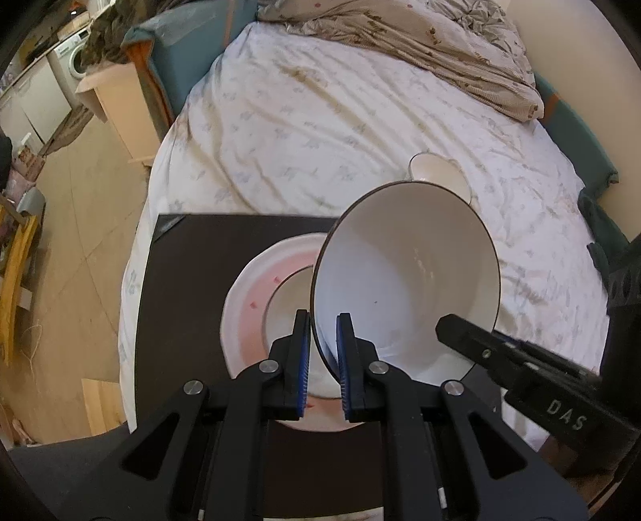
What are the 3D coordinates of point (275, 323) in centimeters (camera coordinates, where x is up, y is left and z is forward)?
(-5.1, 3.6, 18.4)

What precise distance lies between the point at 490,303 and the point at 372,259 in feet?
0.281

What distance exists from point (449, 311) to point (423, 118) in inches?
19.34

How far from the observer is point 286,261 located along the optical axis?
26.1 cm

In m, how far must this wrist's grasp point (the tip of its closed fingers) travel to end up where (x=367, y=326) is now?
0.032

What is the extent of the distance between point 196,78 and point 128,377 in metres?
0.592

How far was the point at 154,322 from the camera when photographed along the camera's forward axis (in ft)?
0.785

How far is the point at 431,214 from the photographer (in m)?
0.143

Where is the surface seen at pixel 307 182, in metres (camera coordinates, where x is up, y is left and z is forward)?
(0.111, 0.023, 0.355)

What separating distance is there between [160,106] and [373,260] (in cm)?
48.7

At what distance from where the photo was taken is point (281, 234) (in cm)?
31.1

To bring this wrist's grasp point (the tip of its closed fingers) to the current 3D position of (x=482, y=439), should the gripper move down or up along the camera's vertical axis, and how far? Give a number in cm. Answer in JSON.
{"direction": "down", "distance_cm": 1.7}

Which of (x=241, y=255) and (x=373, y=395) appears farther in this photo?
(x=241, y=255)

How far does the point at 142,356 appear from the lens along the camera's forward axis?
22.0 centimetres

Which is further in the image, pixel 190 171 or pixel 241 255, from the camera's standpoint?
pixel 190 171

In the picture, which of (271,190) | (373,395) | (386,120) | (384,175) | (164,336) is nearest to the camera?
(373,395)

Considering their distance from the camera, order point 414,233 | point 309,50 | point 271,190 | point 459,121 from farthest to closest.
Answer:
point 309,50
point 459,121
point 271,190
point 414,233

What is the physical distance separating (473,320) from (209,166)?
1.257 feet

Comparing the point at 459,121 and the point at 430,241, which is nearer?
the point at 430,241

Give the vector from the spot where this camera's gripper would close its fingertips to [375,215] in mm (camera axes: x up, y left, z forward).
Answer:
(59, -31, 8)

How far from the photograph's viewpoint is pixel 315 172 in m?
0.365

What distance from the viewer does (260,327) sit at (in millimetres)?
239

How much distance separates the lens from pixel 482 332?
0.383ft

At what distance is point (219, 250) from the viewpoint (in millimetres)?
289

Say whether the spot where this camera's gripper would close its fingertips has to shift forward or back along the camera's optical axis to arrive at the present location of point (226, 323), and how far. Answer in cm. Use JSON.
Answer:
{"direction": "forward", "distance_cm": 8.2}

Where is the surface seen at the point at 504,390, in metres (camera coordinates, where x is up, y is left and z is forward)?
(-0.202, -0.276, 0.257)

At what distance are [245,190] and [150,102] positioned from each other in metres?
0.308
